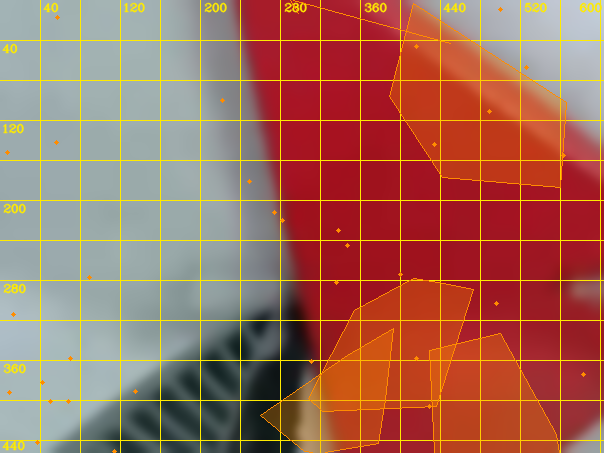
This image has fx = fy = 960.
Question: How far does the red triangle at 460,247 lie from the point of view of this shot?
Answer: Looks like 0.106m.

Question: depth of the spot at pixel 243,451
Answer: Somewhere near 0.101m.

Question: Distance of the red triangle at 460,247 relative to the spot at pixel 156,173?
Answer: The distance is about 0.035m.

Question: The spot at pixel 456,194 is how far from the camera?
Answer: The camera is 0.102m from the spot at pixel 456,194.

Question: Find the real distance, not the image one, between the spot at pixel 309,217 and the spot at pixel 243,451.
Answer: Roughly 0.025m.

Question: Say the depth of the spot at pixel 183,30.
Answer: It's 0.098m away.

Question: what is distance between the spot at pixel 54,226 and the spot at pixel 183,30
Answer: 0.030m or so.

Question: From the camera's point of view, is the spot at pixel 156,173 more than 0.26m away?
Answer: no

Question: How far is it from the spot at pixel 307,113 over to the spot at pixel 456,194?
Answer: Roughly 0.018m in a straight line.

